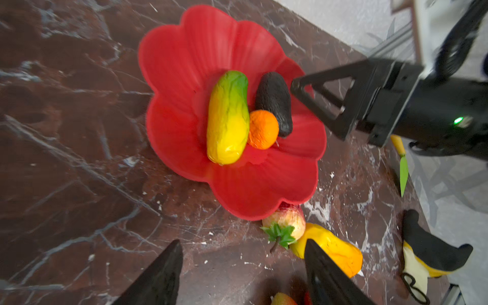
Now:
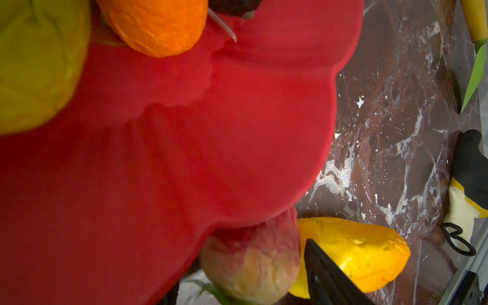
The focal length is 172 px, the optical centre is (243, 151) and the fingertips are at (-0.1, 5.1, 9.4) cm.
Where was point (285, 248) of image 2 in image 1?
[301, 214]
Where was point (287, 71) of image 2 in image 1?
[298, 155]
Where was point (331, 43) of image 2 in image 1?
[314, 147]
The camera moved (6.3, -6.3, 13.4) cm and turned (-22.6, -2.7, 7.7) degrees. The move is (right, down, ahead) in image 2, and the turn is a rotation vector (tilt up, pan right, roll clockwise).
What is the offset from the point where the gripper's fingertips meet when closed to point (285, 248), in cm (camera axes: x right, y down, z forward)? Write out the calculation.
In image 1: (301, 214)
Lens distortion: small
Without the rotation = (301, 214) rotated by (22.6, 2.7, -7.7) degrees = (310, 136)
Shift in y = 136 − 248 = -112 px
Pixels from centre = 136 − 151 = -15 px
Depth = (focal length × move down − pixels from centre × move ahead) ÷ shift = (172 × (-6.3) − (-15) × 13.4) ÷ (-112) = (-1083.6 − (-201)) ÷ (-112) = -882.6 ÷ (-112) = 7.9 cm
Right of the camera ≈ 1.9 cm
Down from the camera ≈ 4.2 cm
Offset = (right, down, depth) − fingertips = (1.9, 4.2, 7.9) − (-0.1, 5.1, 9.4) = (2.0, -0.9, -1.5) cm
Is that point where the fingertips would close? maybe
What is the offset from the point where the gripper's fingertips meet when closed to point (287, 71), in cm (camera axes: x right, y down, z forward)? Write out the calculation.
In image 1: (298, 155)
Lens distortion: small, but non-square pixels can throw off triangulation
Estimated depth ≈ 9.6 cm
Right of the camera ≈ 2.5 cm
Down from the camera ≈ -4.2 cm
Offset = (right, down, depth) − fingertips = (2.5, -4.2, 9.6) − (-0.1, 5.1, 9.4) = (2.6, -9.3, 0.2) cm
Is that point where the fingertips would close? no
